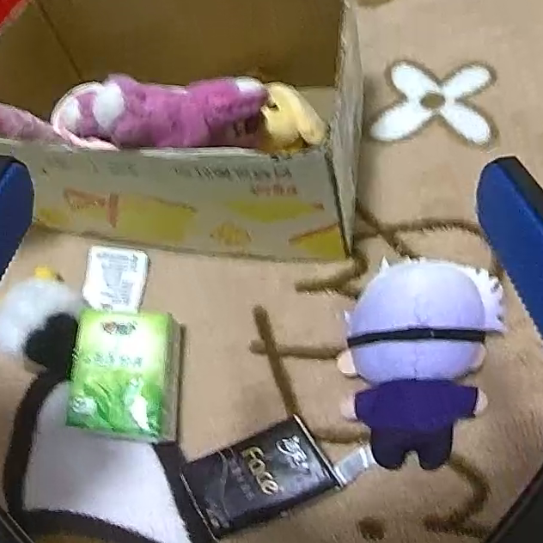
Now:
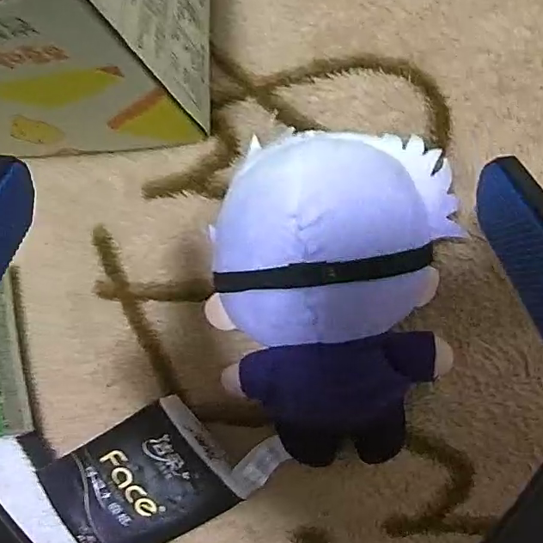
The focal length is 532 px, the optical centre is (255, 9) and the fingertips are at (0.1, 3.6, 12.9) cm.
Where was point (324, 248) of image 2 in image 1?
[430, 318]
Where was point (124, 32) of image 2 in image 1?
[338, 186]
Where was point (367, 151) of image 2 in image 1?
[456, 272]
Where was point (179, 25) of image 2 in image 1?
[350, 184]
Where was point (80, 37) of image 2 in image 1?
[313, 186]
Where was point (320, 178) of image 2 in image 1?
[430, 282]
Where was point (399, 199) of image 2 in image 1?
[472, 301]
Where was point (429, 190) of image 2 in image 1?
[488, 300]
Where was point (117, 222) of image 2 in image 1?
[272, 304]
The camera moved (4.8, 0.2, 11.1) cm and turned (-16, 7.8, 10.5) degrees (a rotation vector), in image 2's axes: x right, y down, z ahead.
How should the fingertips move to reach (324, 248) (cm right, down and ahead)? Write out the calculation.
In image 1: (430, 318)
Lens distortion: too large to triangulate
Depth ≈ 12.5 cm
Right of the camera ≈ 1.7 cm
Down from the camera ≈ 6.1 cm
Offset = (right, down, depth) - fingertips = (1.7, 6.1, 12.5) - (0.1, 3.6, 12.9) = (1.6, 2.5, -0.4) cm
Between the fingers? no
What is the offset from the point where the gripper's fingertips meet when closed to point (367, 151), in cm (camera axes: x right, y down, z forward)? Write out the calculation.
In image 1: (456, 272)
Lens distortion: too large to triangulate
Depth ≈ 14.8 cm
Right of the camera ≈ 3.2 cm
Down from the camera ≈ 4.1 cm
Offset = (right, down, depth) - fingertips = (3.2, 4.1, 14.8) - (0.1, 3.6, 12.9) = (3.1, 0.5, 1.9) cm
Between the fingers? no
